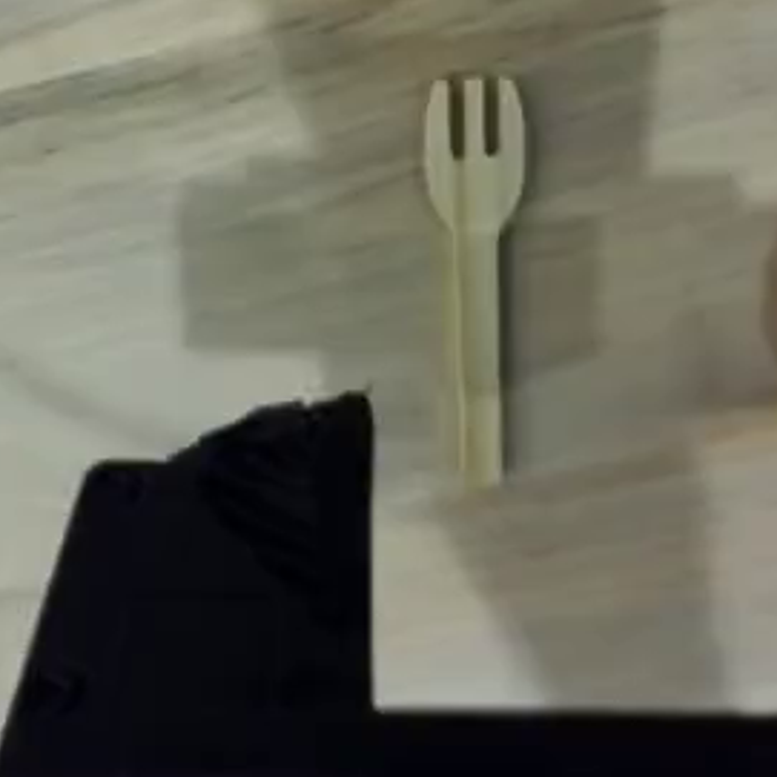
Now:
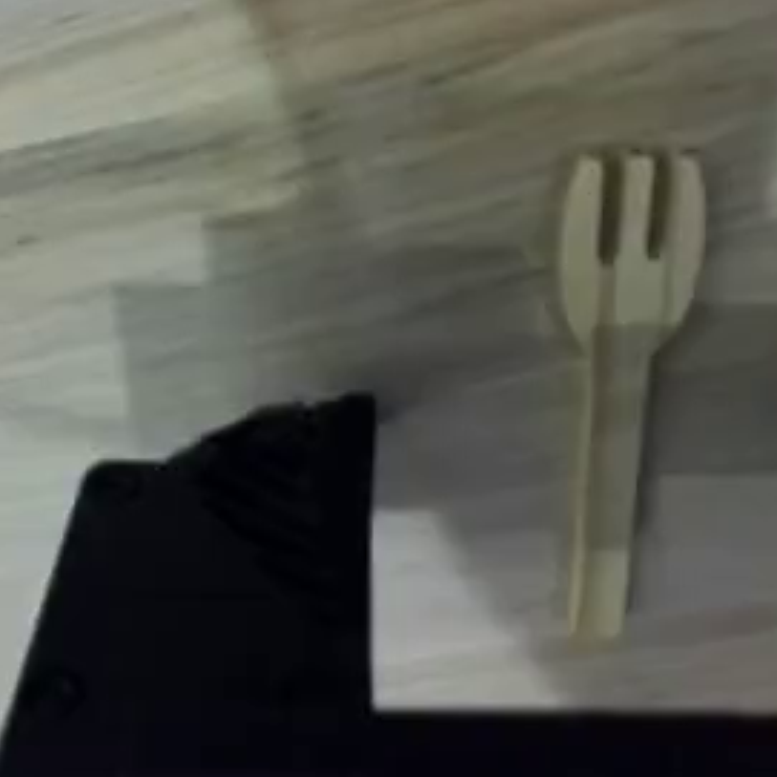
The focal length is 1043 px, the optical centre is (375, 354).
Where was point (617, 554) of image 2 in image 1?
[491, 401]
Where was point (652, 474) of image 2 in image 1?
[513, 339]
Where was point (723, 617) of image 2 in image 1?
[583, 468]
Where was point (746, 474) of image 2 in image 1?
[584, 337]
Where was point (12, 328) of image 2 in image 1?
[36, 220]
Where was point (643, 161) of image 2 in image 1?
[477, 85]
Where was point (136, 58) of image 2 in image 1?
[128, 15]
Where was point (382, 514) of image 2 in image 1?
[311, 376]
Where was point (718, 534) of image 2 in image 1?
[569, 391]
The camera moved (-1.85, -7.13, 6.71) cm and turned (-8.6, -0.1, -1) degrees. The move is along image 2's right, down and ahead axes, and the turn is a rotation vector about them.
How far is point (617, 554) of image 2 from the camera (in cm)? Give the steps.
Same point in image 1: (491, 401)
Lens distortion: small
Without the rotation = (491, 401) rotated by (8.6, 0.1, 1) degrees = (494, 246)
Shift in y = 246 - 554 = -308 px
Pixels from centre = 246 - 354 = -108 px
Depth = (focal length * move down - pixels from centre * move ahead) / shift = (1043 * (-7.13) - (-108) * 6.71) / (-308) = (-7436.59 - (-724.68)) / (-308) = -6711.91 / (-308) = 21.8 cm
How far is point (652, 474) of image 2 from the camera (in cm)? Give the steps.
Same point in image 1: (513, 339)
Lens distortion: small
Without the rotation = (513, 339) rotated by (8.6, 0.1, 1) degrees = (518, 183)
Shift in y = 183 - 474 = -291 px
Pixels from centre = 183 - 354 = -171 px
Depth = (focal length * move down - pixels from centre * move ahead) / shift = (1043 * (-7.13) - (-171) * 6.71) / (-291) = (-7436.59 - (-1147.41)) / (-291) = -6289.18 / (-291) = 21.6 cm
